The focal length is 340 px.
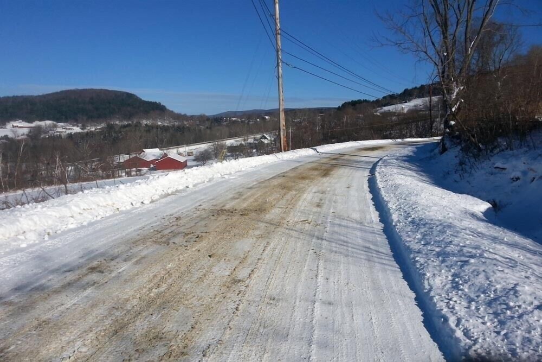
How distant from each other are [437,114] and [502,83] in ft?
140

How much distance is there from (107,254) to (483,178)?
11.5 m

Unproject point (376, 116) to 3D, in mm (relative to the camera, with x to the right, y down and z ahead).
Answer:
(22462, -13673, 71188)

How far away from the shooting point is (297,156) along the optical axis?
20875mm

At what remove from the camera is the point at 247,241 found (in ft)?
17.8

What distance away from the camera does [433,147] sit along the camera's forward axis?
74.7 ft

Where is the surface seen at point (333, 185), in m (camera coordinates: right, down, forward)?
(1.97, 0.14, 10.67)

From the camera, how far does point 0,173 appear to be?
3241 centimetres

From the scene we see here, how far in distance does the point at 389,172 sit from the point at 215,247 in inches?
377

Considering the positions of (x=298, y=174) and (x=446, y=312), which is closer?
(x=446, y=312)

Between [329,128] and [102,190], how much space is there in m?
59.6

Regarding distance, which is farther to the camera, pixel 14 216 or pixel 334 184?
pixel 334 184

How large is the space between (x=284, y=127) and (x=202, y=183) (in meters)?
12.6

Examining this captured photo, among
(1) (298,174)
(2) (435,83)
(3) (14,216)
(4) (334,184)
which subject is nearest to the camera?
(3) (14,216)

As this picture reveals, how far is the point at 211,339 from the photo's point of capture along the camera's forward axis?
294 cm

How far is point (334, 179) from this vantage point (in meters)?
11.9

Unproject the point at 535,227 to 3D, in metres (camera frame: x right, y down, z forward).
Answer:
(5.75, 1.01, 7.29)

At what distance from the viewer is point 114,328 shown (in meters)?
3.05

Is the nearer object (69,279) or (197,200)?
(69,279)

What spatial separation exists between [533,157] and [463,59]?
31.0 ft

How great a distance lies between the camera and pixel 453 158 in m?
15.5

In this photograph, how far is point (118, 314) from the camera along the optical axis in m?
3.28

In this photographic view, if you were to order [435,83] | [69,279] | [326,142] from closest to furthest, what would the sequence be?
[69,279], [435,83], [326,142]
